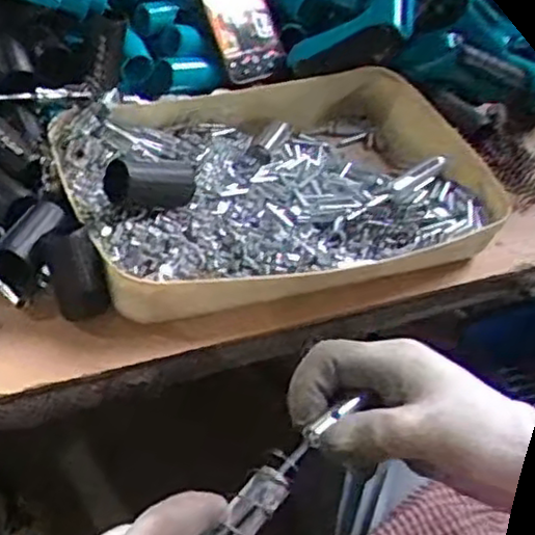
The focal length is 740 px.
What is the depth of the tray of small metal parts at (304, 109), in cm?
60.3
